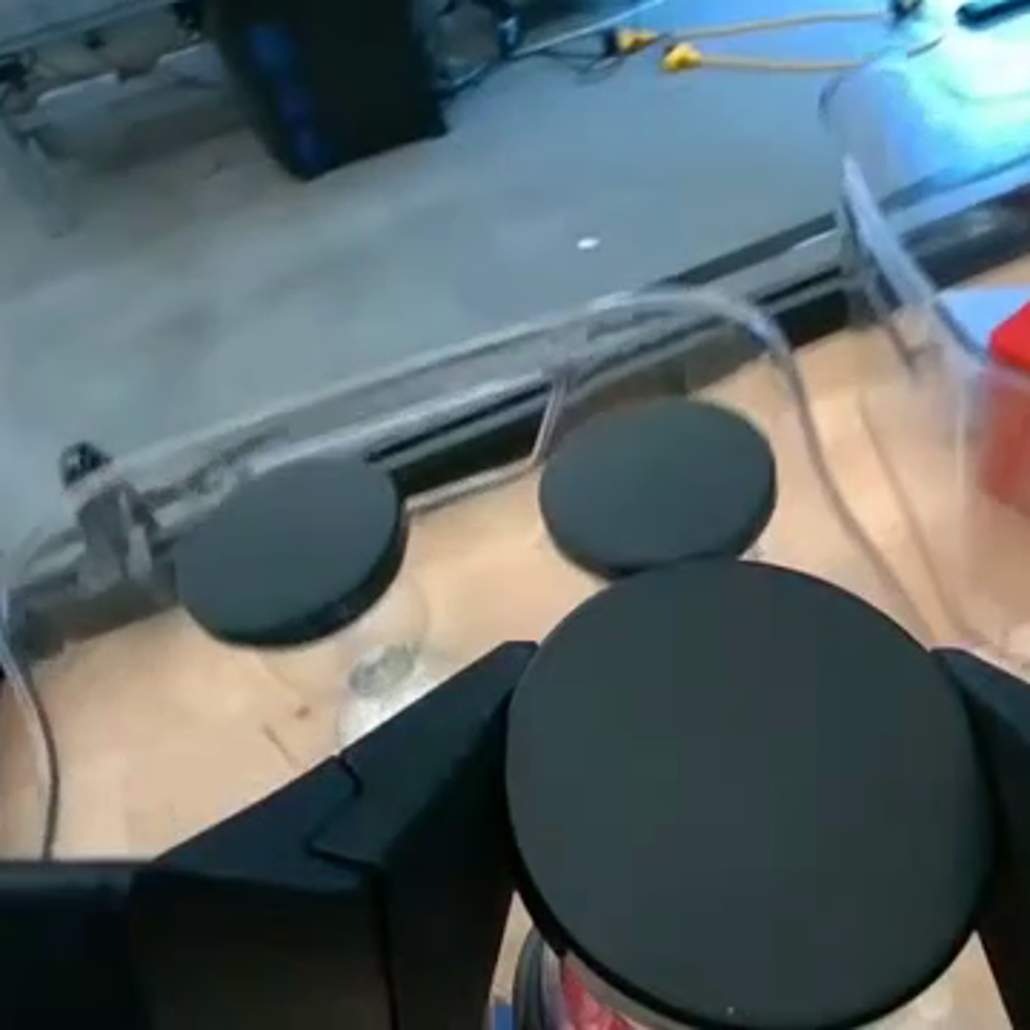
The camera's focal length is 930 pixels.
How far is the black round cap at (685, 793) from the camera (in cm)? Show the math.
Actual span: about 4.3 cm
Edge pixels: (507, 793), (982, 793)
Apparent span = 982 - 507 = 475 px
Depth = focal length * actual span / apparent span = 930 * 4.3 / 475 = 8.4 cm
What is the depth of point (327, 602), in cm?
17.5
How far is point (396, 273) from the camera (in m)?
2.073
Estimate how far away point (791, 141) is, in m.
2.229
